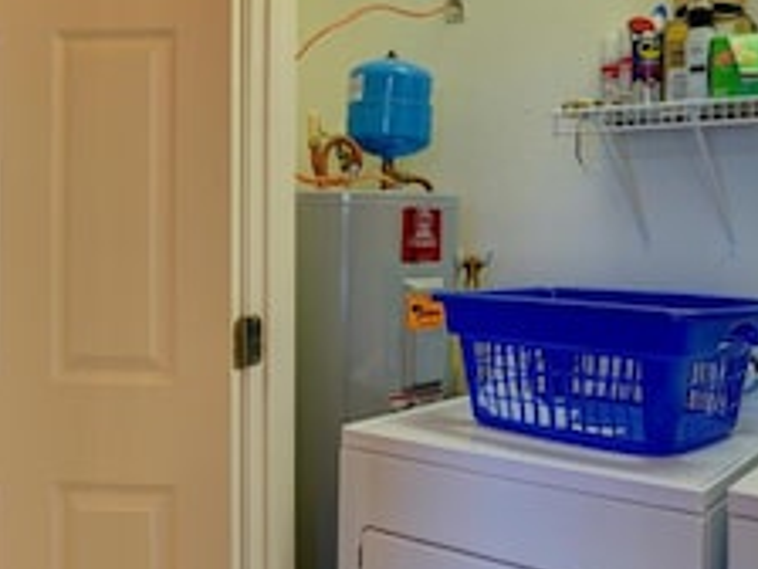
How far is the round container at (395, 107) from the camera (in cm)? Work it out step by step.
Edges: (389, 52), (389, 163)
Physical size: about 27.5 cm
Size in pixels = 163 - 52 = 111 px
Focal length: about 870 px
Depth = focal length * physical size / size in pixels = 870 * 27.5 / 111 = 215.5 cm
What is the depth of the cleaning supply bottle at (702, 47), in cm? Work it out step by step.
Edges: (703, 5), (695, 100)
Physical size: about 20.1 cm
Size in pixels = sqrt((703 - 695)^2 + (100 - 5)^2) = 95 px
Depth = focal length * physical size / size in pixels = 870 * 20.1 / 95 = 184.1 cm
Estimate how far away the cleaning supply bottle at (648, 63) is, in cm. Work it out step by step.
Edges: (645, 15), (647, 101)
Physical size: about 19.1 cm
Size in pixels = sqrt((647 - 645)^2 + (101 - 15)^2) = 86 px
Depth = focal length * physical size / size in pixels = 870 * 19.1 / 86 = 193.2 cm
